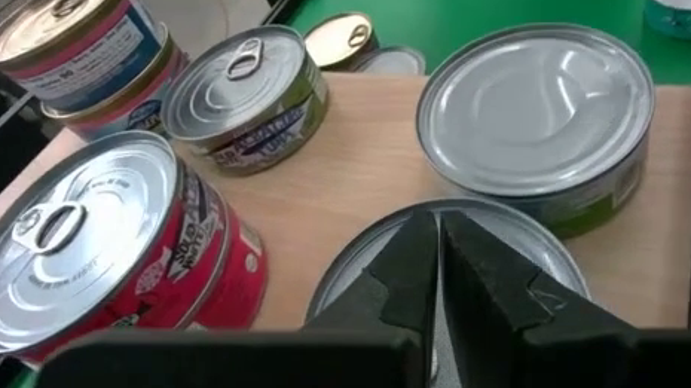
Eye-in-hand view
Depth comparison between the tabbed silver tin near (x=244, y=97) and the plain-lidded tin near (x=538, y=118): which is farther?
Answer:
The tabbed silver tin
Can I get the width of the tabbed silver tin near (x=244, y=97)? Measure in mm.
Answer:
About 76 mm
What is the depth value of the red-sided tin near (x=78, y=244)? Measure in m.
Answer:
About 0.168 m
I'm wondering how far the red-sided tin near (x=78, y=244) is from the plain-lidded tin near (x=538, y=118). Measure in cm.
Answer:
About 16.7 cm
